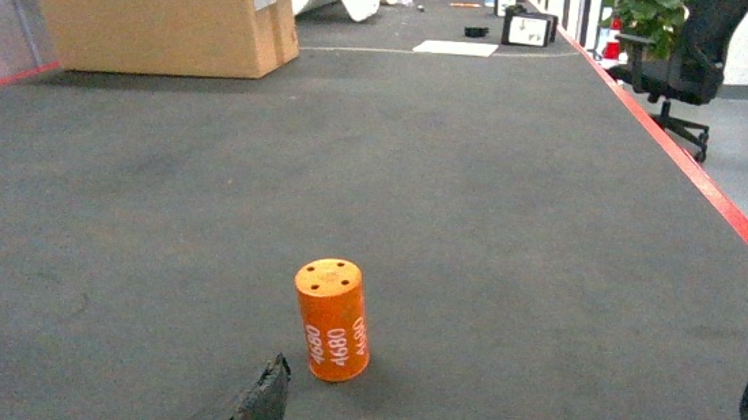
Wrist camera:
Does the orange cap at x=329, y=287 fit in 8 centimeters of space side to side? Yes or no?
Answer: Yes.
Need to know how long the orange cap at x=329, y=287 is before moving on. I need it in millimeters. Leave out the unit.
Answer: 91
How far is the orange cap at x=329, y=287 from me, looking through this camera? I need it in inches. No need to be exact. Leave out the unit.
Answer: 15
